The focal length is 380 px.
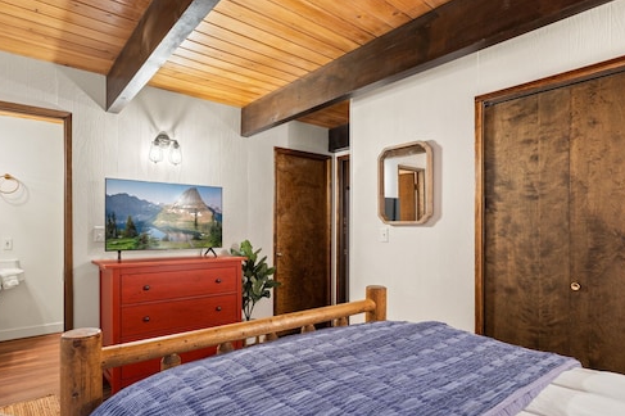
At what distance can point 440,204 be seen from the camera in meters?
2.71

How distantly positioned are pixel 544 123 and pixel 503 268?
0.89 meters

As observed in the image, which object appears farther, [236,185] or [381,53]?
[236,185]

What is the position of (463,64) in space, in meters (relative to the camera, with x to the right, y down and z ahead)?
(1.00, -0.95, 2.64)

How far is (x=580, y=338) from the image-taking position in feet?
6.91

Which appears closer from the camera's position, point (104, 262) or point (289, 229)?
point (104, 262)

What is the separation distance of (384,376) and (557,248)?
1569 millimetres

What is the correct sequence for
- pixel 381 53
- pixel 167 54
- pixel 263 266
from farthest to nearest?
1. pixel 263 266
2. pixel 381 53
3. pixel 167 54

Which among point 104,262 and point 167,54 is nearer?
point 167,54

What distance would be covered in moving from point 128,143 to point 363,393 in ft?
9.58

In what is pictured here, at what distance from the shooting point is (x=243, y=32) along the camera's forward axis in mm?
2450

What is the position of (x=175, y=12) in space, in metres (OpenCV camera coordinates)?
(-0.64, -0.90, 1.78)

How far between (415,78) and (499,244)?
134 cm

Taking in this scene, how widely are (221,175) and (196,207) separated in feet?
1.38

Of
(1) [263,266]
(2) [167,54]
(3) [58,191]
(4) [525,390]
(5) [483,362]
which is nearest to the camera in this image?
(4) [525,390]

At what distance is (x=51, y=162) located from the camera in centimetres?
429

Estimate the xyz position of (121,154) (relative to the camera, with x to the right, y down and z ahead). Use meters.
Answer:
(-1.61, -0.44, 3.12)

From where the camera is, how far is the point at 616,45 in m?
2.05

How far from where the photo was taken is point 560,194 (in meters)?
2.22

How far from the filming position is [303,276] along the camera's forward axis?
437 cm

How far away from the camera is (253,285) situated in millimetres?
3572

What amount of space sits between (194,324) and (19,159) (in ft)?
9.79

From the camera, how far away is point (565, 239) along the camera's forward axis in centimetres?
219
